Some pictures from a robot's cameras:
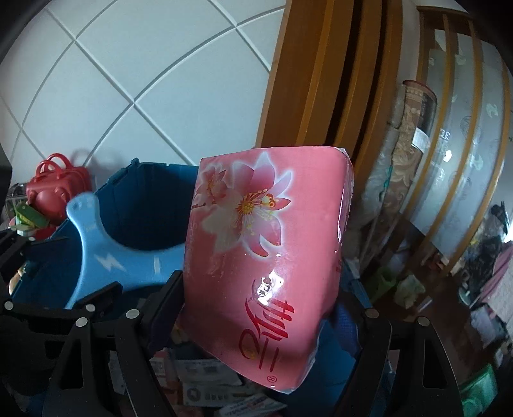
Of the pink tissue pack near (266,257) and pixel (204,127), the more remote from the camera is pixel (204,127).
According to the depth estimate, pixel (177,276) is 10.4 cm from the camera.
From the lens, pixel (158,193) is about 44.9 cm away.
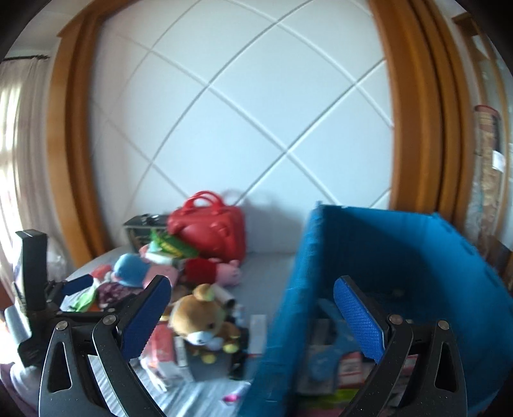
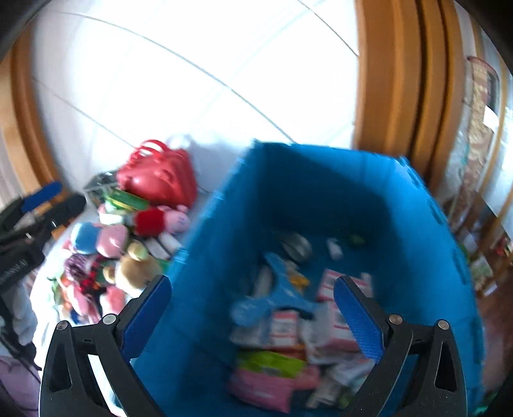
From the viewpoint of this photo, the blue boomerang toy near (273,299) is 38.3 cm away.
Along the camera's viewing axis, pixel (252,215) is 43.4 cm out.
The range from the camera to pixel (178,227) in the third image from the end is 50.1 cm.
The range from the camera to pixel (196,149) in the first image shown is 64.1 cm.
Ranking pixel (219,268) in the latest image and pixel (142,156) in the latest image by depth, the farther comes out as pixel (142,156) in the latest image.
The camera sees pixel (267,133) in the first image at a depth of 57.2 cm.
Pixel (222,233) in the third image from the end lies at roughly 9.3 cm from the camera.
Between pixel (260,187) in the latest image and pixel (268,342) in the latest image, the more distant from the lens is pixel (260,187) in the latest image.
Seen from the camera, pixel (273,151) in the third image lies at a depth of 48.7 cm.
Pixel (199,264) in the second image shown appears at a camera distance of 62.7 cm.
